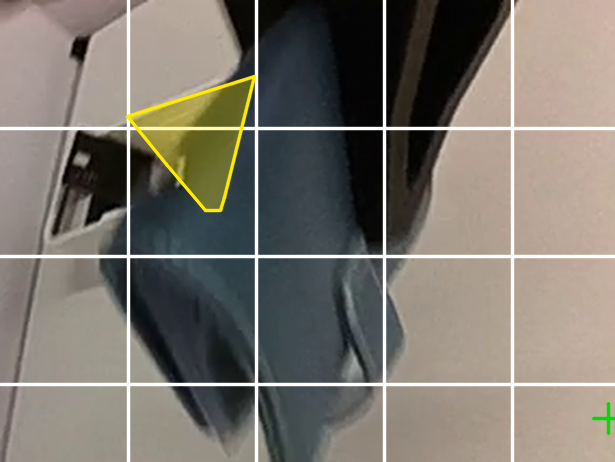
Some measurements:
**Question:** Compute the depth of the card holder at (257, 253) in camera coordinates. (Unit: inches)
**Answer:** Around 4.7 in

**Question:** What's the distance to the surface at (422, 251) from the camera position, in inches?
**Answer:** Around 16.7 in

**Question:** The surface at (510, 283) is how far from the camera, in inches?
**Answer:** Around 15.1 in

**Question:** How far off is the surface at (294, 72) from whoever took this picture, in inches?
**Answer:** Around 5.3 in

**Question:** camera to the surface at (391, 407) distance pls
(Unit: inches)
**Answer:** Around 15.0 in

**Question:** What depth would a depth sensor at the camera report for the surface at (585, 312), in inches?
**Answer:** Around 13.8 in

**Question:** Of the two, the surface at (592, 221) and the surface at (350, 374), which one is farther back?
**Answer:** The surface at (592, 221)

